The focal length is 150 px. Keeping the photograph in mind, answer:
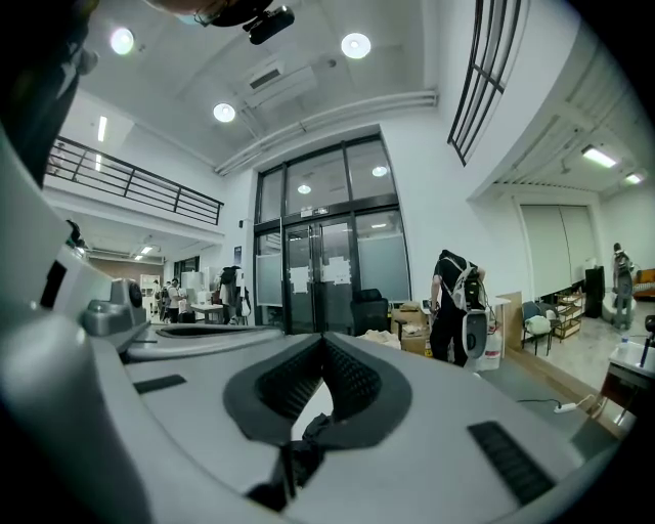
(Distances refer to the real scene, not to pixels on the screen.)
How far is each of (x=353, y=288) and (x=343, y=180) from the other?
2.295 metres

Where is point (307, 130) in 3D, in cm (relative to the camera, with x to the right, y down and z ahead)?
(-43.7, -311.2, 309.9)

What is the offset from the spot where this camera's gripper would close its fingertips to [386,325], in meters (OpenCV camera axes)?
(0.794, 0.819, 1.727)

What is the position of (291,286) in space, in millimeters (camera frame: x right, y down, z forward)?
(-754, 598, 3302)

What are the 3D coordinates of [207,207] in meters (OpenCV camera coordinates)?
(-3.296, -1.437, 3.571)

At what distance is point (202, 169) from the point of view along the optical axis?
131.85 inches

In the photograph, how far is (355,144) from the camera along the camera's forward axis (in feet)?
10.446

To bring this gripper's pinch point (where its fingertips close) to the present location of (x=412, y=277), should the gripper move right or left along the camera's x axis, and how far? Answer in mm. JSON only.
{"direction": "right", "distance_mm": 1410}

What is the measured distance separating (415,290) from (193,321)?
4113 mm

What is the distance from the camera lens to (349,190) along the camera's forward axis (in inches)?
120.17

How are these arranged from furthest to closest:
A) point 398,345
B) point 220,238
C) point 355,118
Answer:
point 220,238, point 355,118, point 398,345

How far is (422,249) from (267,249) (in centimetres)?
332.8

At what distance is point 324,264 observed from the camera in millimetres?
3090

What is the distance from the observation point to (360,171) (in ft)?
10.048

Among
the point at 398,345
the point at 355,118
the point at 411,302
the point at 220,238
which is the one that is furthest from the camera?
the point at 220,238

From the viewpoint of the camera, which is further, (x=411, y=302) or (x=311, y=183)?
(x=311, y=183)

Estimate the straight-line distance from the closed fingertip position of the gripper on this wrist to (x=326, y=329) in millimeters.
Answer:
3147

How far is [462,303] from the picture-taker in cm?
106.8

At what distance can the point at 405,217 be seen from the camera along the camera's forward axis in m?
2.399

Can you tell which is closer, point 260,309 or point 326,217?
point 326,217

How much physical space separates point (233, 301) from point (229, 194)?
310.7 cm

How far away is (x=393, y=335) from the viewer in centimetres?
159.3

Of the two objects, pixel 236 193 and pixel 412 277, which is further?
pixel 236 193

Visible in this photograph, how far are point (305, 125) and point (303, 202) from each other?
188.2cm

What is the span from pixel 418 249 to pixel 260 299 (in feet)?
11.719

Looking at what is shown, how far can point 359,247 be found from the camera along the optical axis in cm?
290.8

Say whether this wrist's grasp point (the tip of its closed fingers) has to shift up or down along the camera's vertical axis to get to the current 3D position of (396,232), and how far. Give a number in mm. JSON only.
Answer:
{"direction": "up", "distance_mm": 534}
